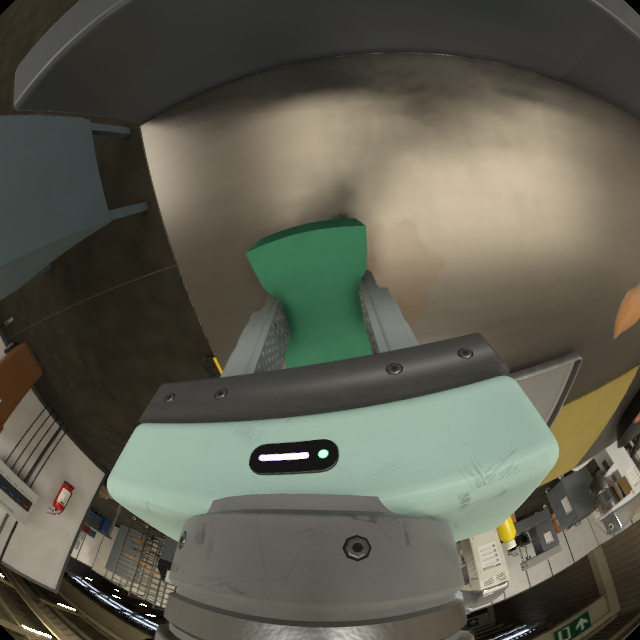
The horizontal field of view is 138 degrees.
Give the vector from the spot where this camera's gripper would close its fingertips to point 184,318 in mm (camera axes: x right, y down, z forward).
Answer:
(-700, 10, 1068)

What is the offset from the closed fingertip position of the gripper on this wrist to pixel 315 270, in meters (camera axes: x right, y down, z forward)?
(-0.005, -0.009, -0.039)

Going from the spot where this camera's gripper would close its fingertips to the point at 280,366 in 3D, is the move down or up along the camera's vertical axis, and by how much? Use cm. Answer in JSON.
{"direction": "down", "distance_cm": 4.2}

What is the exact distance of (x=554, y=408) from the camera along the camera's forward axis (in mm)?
248

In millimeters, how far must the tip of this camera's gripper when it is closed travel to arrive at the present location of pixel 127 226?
1332

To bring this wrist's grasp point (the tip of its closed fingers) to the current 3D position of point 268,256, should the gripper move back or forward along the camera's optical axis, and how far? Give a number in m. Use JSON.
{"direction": "back", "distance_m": 0.042}

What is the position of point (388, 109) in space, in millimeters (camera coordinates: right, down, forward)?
(43, -133, 127)

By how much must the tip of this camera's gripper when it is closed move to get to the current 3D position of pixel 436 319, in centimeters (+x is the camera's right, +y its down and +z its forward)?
(9.1, 1.8, 1.4)

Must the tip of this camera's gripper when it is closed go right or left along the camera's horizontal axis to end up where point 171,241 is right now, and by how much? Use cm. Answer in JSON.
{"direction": "left", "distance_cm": 11.3}

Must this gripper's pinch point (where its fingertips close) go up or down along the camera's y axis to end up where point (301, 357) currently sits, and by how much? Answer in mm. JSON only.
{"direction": "down", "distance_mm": 43}

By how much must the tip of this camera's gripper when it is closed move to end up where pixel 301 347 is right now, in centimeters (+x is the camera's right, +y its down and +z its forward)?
(-1.4, 3.6, -1.3)

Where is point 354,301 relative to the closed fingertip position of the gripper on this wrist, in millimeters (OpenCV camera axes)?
(18, 7, -28)

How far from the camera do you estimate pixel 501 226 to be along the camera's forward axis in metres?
0.159

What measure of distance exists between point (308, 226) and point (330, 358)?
0.085 meters

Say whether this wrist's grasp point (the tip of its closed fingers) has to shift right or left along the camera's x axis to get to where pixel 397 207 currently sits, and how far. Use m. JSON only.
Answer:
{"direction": "right", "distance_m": 0.049}

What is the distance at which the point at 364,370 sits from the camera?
0.070 m

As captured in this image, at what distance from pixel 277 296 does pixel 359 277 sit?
0.163 feet

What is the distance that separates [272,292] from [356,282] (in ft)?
0.164

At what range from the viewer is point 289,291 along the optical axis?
0.501 ft

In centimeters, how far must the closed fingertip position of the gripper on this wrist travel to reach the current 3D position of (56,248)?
105.5
